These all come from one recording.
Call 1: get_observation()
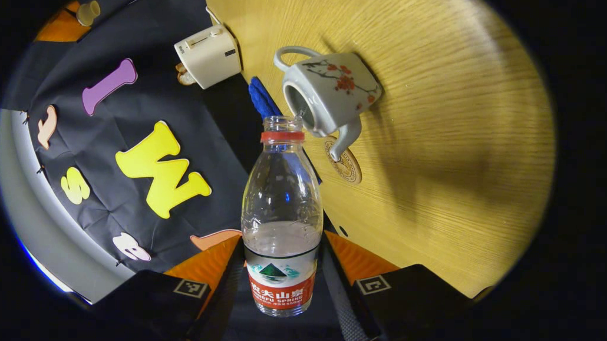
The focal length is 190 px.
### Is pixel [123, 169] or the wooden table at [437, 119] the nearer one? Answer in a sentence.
I'd say the wooden table at [437, 119].

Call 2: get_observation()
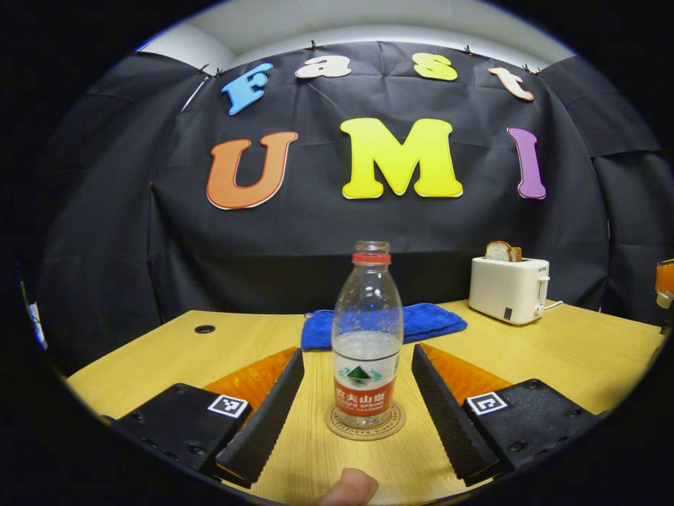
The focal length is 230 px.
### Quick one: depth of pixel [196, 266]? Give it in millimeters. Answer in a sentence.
It's 586 mm away.

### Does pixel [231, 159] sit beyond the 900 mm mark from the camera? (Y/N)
N

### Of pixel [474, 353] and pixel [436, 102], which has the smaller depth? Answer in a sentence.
Pixel [474, 353] is nearer.

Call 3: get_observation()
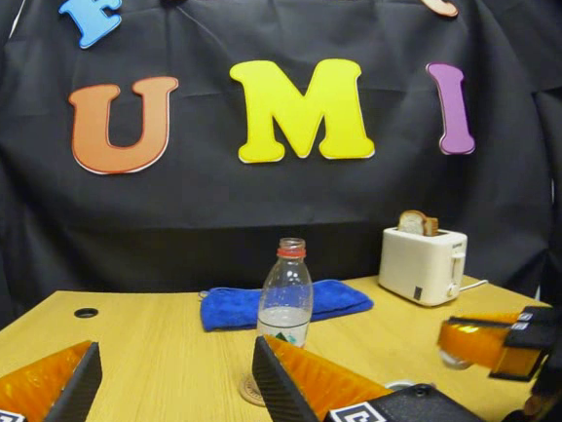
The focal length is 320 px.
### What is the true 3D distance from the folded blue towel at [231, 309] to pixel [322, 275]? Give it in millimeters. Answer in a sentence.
I'd say 278 mm.

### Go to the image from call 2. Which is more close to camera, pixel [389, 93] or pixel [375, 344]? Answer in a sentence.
Pixel [375, 344] is nearer the lens.

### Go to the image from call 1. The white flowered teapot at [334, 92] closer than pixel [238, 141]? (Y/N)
Y

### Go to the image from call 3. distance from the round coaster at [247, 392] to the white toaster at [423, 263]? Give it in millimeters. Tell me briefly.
approx 437 mm

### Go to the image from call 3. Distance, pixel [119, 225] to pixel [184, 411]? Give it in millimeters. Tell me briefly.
roughly 515 mm

